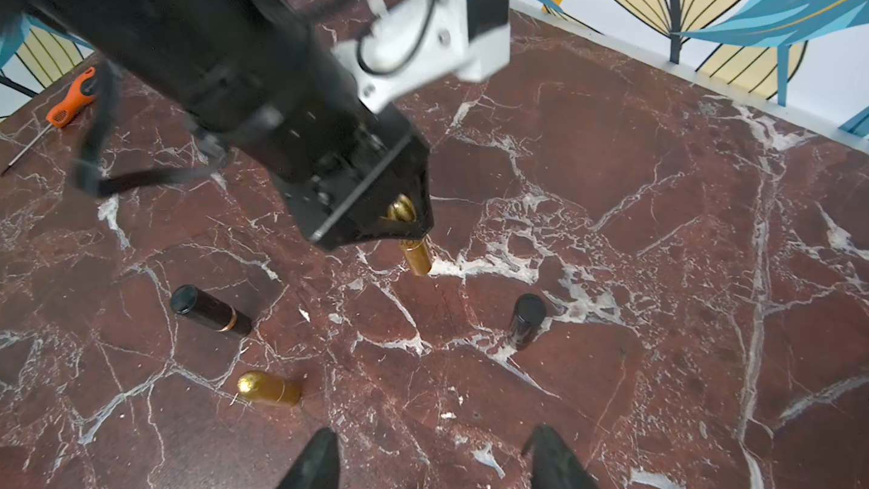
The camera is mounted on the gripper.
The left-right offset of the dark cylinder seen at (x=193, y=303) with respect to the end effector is 6.6in left.
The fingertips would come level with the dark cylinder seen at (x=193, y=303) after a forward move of 6.5in.
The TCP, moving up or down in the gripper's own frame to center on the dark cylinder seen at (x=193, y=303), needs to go 3.5in down.
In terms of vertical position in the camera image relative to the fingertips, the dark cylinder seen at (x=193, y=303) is further up.
